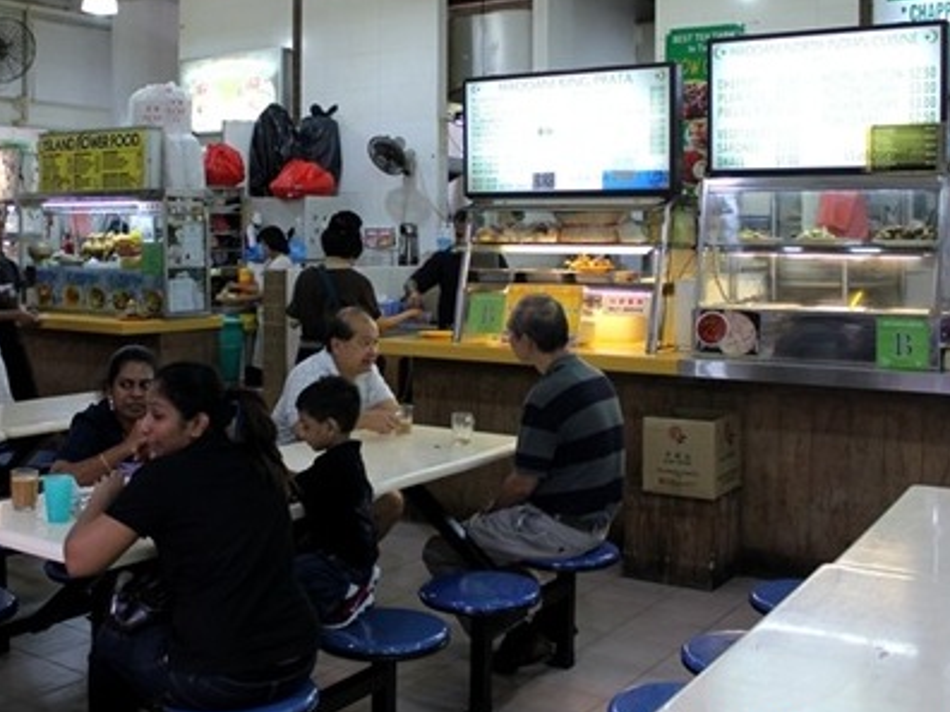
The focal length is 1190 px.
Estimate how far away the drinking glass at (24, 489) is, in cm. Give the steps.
Endpoints: (24, 468), (24, 510)
True span ≈ 12.4 cm
Span in the image = 510 - 468 = 42 px
Depth = focal length × true span / span in the image = 1190 × 12.4 / 42 = 351.3 cm
